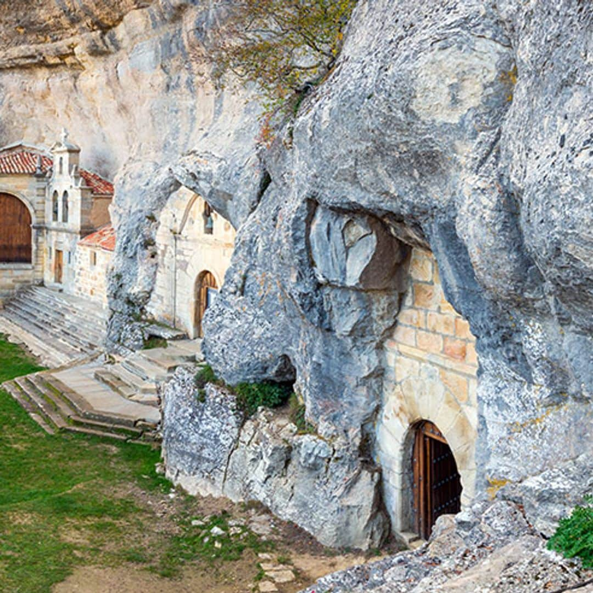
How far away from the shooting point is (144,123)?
24.7 meters

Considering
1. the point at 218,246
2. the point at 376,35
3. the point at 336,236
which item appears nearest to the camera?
the point at 376,35

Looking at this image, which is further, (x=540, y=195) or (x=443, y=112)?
(x=443, y=112)

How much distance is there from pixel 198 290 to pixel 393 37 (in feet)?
41.6

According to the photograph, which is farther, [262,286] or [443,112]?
[262,286]

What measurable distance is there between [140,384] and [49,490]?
15.3 feet

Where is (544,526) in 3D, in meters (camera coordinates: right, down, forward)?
(1.72, 1.59, 5.31)

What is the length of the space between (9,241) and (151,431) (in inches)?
765

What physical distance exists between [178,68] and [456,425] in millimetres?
17606

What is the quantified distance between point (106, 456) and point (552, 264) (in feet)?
34.5

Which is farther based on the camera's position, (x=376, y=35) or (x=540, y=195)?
(x=376, y=35)

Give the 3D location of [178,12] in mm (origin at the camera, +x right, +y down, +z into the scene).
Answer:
(-3428, -8217, 22203)

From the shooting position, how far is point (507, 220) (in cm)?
619

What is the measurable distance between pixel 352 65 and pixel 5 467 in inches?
381

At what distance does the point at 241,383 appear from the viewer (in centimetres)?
1212

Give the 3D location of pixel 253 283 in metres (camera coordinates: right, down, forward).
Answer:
(-0.69, -0.22, 12.41)

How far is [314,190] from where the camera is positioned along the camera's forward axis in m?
9.06

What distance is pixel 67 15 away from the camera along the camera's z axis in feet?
84.8

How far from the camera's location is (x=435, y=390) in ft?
30.7

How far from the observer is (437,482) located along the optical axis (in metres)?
10.1

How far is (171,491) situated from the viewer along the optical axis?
12445 millimetres

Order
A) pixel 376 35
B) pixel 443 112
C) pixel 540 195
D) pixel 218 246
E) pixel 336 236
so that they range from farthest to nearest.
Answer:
pixel 218 246 > pixel 336 236 > pixel 376 35 > pixel 443 112 > pixel 540 195

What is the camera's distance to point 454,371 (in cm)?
908
